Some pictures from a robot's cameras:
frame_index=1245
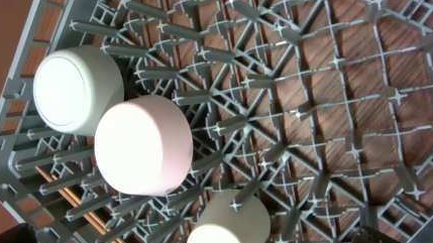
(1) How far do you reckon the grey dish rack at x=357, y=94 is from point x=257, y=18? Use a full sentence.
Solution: The grey dish rack at x=357, y=94 and point x=257, y=18 are 13.1cm apart.
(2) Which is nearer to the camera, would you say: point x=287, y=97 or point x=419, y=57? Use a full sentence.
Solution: Out of point x=287, y=97 and point x=419, y=57, closest to the camera is point x=419, y=57.
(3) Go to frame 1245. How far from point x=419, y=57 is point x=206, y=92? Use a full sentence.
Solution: The straight-line distance between point x=206, y=92 and point x=419, y=57 is 21.5cm.
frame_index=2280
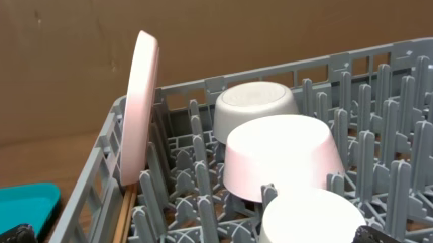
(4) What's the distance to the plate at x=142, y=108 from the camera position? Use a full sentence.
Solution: The range from the camera to the plate at x=142, y=108 is 30.6cm.
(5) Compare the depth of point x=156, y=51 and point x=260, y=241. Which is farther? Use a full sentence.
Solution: Seen from the camera, of point x=156, y=51 and point x=260, y=241 the further one is point x=156, y=51.
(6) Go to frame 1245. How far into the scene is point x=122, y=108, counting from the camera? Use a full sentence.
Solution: The camera sees point x=122, y=108 at a depth of 34.2cm.
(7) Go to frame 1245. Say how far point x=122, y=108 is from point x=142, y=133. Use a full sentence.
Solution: The distance separating point x=122, y=108 and point x=142, y=133 is roughly 3.6cm.
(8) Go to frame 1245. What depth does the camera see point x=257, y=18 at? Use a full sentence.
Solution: The estimated depth of point x=257, y=18 from the camera is 36.1cm.
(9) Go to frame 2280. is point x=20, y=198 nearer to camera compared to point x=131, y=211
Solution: no
